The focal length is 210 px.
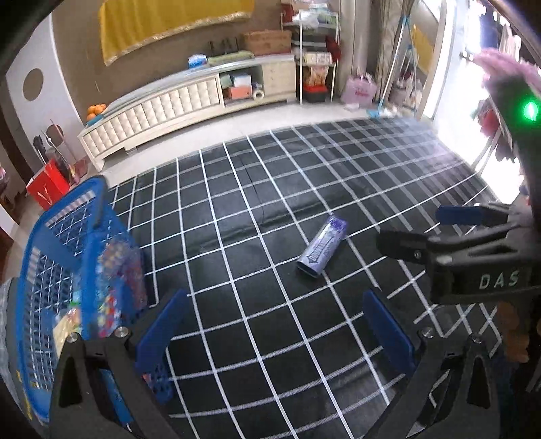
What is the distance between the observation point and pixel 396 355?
0.062 m

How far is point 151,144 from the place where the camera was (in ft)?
4.132

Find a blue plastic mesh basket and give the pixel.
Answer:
(50, 236)

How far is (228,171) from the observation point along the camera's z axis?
0.341 m

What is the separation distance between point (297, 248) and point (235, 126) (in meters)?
1.282

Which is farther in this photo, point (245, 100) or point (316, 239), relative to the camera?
point (245, 100)

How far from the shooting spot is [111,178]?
42.90 inches

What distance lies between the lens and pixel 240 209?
290 millimetres

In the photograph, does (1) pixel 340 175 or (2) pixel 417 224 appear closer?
(2) pixel 417 224

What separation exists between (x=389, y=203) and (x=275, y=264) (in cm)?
20.0

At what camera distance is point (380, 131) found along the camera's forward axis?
0.411m

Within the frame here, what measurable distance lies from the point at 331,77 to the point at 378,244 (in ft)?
5.748

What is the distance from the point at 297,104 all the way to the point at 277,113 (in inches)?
9.63

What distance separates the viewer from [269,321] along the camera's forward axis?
0.202 meters

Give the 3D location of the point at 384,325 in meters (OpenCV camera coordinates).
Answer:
(0.051, 0.045, 0.077)

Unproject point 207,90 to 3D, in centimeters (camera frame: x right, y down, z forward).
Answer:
(-45.5, -94.0, 115.8)

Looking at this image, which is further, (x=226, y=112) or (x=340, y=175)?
(x=226, y=112)

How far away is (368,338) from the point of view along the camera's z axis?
0.594 ft
